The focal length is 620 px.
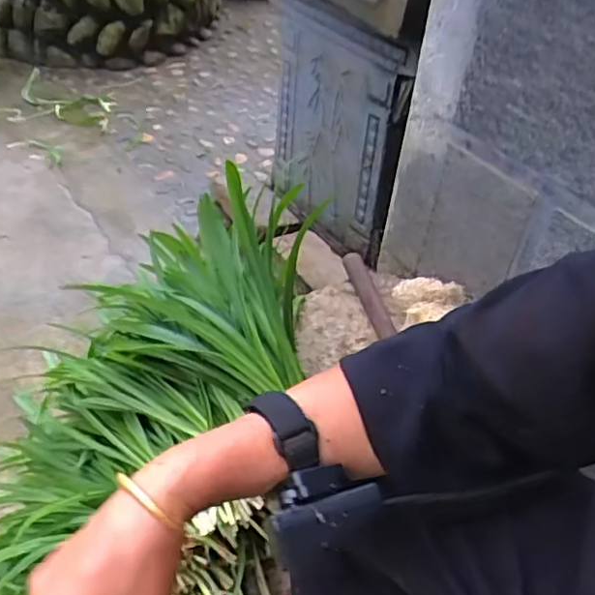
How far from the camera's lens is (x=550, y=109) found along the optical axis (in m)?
0.64

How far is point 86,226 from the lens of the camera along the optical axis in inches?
58.17

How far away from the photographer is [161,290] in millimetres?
690

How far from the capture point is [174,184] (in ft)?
5.32

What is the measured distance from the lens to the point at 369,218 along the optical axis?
1.18 m

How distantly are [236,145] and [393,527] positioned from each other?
163.8 cm

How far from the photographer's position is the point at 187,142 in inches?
72.85

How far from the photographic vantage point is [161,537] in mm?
322

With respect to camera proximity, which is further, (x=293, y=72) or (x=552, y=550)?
(x=293, y=72)

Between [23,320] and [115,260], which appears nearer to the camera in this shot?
[23,320]

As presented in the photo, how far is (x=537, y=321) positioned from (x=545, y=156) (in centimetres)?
37.1

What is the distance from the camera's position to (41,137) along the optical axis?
1796mm

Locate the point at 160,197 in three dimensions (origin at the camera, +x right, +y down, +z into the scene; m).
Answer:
(-0.346, -0.251, 1.550)

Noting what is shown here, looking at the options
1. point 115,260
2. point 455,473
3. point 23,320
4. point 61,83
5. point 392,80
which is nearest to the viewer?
point 455,473

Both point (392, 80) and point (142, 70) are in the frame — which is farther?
point (142, 70)

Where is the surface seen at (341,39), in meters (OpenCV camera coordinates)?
(0.075, -0.450, 1.092)

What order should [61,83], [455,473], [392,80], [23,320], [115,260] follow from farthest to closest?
[61,83] → [115,260] → [23,320] → [392,80] → [455,473]

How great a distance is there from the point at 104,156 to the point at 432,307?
126.7 centimetres

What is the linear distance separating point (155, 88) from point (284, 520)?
208.3cm

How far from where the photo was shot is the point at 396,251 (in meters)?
0.90

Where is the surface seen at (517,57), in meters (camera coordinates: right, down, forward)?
(0.225, -0.246, 0.649)

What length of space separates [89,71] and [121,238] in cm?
105.7

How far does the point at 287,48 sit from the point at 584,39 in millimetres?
750
